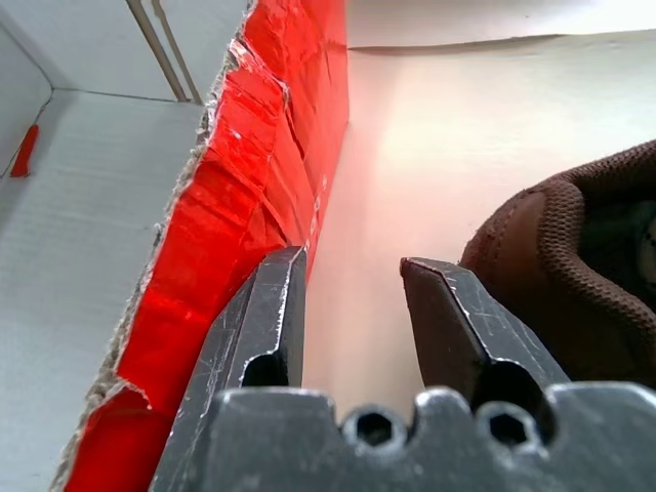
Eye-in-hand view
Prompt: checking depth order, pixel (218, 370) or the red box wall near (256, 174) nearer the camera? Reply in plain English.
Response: pixel (218, 370)

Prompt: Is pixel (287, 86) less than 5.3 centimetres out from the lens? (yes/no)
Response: No

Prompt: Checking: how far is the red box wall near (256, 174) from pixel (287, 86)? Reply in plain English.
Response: Around 2.8 centimetres, point to point.

